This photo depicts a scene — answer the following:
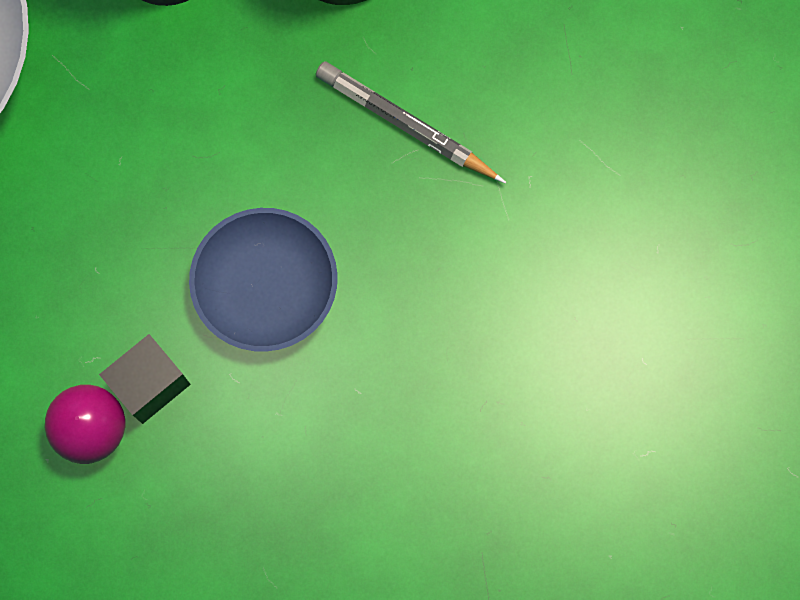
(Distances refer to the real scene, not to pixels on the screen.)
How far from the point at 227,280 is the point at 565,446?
21.1cm

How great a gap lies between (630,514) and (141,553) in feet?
0.88

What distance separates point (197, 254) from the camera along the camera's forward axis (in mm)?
827

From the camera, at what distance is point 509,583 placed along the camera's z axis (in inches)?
31.67

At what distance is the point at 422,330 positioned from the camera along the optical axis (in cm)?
83.7

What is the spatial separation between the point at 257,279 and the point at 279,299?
0.68 inches

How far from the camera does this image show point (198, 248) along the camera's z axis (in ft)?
2.71

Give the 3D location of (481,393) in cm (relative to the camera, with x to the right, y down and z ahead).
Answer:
(4.5, 5.2, 82.8)

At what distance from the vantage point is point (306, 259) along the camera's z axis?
2.756 feet

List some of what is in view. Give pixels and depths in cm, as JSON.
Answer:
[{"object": "bowl", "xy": [263, 279], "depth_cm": 83.9}, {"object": "block", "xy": [145, 379], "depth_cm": 79.6}]

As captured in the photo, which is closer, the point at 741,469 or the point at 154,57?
the point at 741,469

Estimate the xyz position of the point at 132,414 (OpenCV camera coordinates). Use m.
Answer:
(-0.143, 0.061, 0.792)

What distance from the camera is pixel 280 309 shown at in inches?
32.87

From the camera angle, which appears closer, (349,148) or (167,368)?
(167,368)

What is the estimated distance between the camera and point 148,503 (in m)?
0.81

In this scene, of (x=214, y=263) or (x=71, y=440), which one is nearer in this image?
(x=71, y=440)

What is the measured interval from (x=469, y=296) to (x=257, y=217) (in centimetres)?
12.8

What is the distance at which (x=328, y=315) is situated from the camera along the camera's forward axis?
838 millimetres
